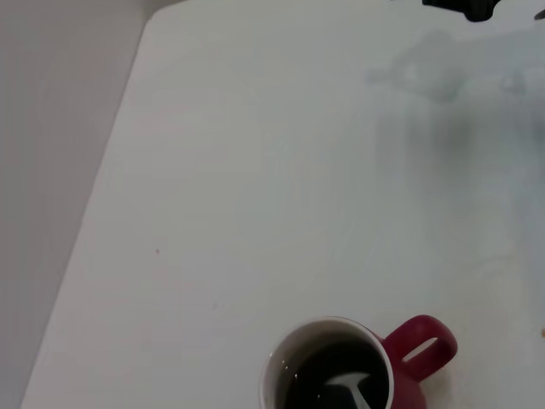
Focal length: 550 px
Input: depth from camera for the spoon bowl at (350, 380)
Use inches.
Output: 14.6
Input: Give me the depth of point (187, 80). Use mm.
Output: 661
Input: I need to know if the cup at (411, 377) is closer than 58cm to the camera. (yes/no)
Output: yes
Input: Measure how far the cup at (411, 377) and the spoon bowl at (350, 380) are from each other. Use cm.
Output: 5.2
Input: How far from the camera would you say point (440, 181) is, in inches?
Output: 17.7
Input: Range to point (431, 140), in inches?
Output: 18.7
